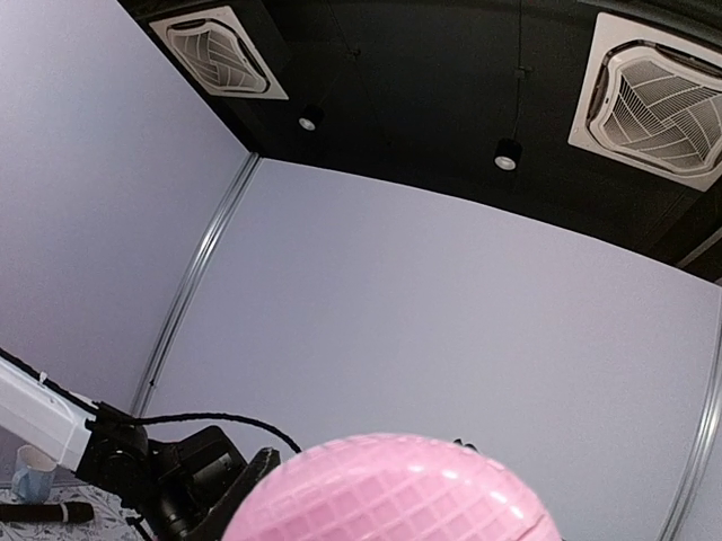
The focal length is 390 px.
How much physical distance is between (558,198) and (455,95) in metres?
1.499

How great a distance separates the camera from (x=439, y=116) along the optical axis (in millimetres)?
3226

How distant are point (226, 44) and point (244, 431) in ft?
8.348

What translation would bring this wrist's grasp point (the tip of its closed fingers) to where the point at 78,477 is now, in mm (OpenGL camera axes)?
(-245, -127, -140)

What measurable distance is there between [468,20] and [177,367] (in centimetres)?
265.3

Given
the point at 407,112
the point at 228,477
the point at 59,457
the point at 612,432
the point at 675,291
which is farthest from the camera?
the point at 407,112

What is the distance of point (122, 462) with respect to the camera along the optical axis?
0.253m

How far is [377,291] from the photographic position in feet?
2.561

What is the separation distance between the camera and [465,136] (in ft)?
10.916

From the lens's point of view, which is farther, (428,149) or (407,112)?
(428,149)

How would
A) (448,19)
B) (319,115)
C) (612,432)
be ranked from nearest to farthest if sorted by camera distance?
1. (612,432)
2. (448,19)
3. (319,115)

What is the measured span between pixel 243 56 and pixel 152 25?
86.8 centimetres

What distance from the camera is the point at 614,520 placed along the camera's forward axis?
498mm

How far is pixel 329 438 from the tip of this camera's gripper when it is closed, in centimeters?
67.4

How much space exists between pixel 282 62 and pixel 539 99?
6.464 ft

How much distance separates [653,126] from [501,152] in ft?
3.313

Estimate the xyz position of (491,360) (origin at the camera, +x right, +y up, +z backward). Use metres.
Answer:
(0.239, -0.170, -0.673)

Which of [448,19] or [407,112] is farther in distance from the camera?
[407,112]

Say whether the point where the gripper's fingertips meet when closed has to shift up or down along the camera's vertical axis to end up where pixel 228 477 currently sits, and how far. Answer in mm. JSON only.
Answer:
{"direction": "down", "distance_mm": 144}

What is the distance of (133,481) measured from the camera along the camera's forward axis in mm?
257

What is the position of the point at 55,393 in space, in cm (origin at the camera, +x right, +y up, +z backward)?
(-26.6, -10.9, -24.8)

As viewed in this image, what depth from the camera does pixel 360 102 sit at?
3.413m

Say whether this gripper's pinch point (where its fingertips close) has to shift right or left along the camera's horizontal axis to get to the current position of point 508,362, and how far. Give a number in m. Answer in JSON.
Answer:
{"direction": "right", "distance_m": 0.269}

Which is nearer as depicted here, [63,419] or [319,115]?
[63,419]

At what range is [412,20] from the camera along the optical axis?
2.394m

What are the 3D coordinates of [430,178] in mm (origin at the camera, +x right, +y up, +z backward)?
(695, 916, -3812)

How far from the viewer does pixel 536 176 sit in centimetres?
334.3
